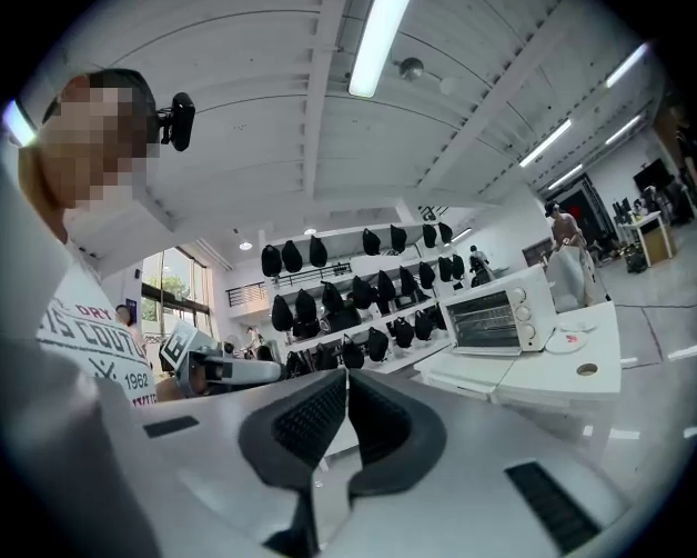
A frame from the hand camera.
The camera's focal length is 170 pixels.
* **measured depth of pixel (301, 205) (m):** 2.10
* **depth at pixel (437, 307) (m):** 1.43
* **pixel (383, 346) distance to camera (m):** 1.15
